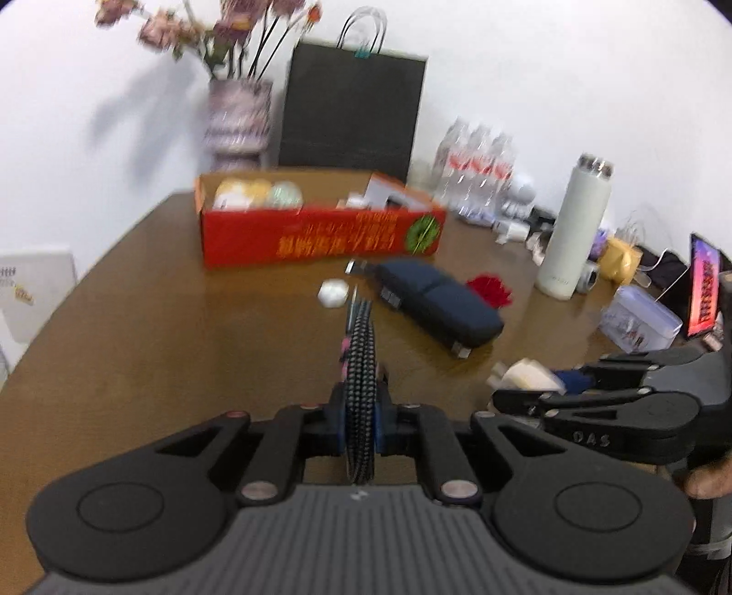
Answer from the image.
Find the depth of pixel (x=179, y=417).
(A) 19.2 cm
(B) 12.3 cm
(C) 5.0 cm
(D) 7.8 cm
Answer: A
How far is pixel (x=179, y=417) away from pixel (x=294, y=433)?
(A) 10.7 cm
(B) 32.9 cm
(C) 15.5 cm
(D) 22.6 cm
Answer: C
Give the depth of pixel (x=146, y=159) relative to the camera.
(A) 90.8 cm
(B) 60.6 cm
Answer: B
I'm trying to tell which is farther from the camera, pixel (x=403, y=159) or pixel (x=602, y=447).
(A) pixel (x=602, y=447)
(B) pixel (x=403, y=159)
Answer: B
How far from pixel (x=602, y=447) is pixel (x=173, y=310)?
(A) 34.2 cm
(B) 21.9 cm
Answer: A
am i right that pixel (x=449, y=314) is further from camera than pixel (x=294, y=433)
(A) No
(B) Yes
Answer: B
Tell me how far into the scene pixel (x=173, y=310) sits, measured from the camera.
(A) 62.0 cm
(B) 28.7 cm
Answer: B
